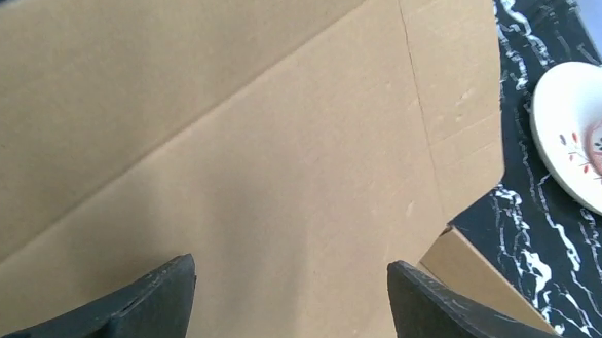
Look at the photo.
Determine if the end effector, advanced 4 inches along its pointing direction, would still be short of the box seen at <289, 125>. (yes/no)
no

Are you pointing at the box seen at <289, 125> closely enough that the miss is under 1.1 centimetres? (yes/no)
no

